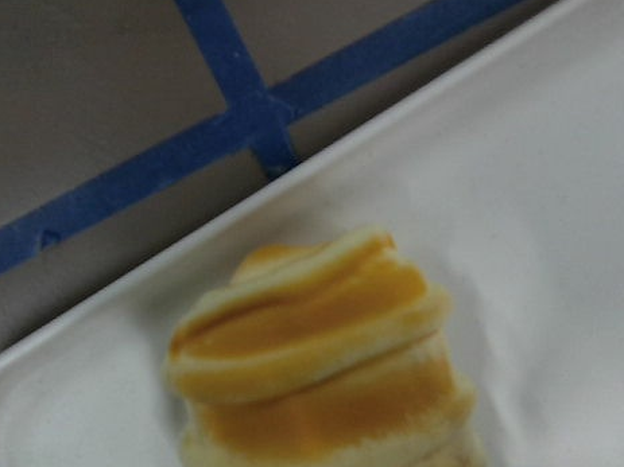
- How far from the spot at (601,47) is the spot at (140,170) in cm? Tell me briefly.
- Approximately 11.5 centimetres.
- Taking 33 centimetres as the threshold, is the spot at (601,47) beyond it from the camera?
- no
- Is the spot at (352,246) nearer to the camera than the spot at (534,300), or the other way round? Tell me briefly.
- The spot at (352,246) is closer to the camera.
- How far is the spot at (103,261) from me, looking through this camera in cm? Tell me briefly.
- Estimated at 15.4 centimetres.
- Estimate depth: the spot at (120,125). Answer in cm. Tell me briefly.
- I'd estimate 14.9 centimetres.
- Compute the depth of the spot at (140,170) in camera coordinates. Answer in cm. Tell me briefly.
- It's 15.1 centimetres away.
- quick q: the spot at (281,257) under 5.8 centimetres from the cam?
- no
